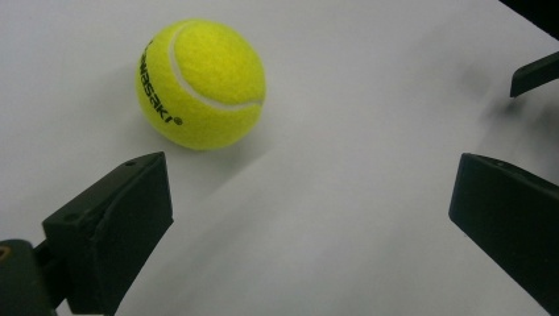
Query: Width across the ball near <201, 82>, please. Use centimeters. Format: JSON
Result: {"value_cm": 6.0}
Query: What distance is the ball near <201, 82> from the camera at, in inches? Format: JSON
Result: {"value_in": 4.9}
